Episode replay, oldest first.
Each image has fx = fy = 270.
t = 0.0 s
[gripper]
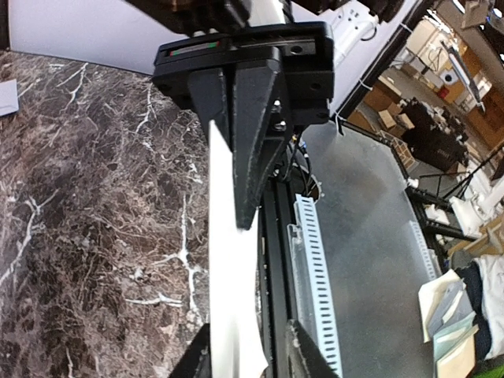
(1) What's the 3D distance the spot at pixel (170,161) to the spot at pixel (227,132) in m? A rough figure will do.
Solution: 0.34 m.
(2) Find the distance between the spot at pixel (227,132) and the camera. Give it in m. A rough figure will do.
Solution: 0.12 m.
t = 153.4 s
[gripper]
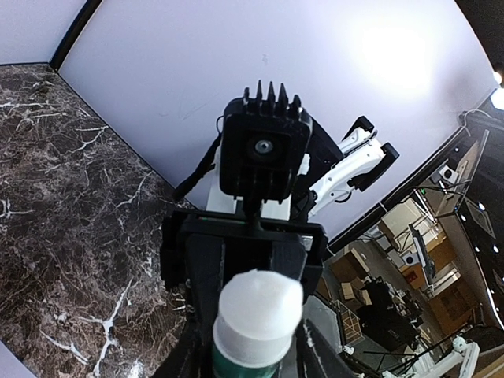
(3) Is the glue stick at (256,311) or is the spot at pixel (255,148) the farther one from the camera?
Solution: The spot at pixel (255,148).
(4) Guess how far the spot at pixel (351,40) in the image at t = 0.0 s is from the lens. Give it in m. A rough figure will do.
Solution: 0.38 m.
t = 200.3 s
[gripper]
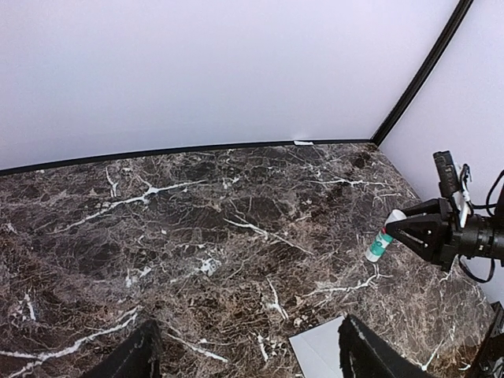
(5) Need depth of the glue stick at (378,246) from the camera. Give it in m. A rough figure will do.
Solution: 0.36 m.
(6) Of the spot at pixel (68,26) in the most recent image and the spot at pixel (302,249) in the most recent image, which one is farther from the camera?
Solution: The spot at pixel (302,249) in the most recent image.
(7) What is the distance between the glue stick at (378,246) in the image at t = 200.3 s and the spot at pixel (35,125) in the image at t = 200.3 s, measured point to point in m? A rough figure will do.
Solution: 0.59 m.
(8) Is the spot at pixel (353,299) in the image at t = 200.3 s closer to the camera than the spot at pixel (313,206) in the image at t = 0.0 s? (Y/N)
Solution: Y.
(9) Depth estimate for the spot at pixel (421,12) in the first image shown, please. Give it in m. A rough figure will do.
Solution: 0.47 m.
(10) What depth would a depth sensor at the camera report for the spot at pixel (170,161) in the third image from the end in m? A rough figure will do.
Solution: 0.44 m.
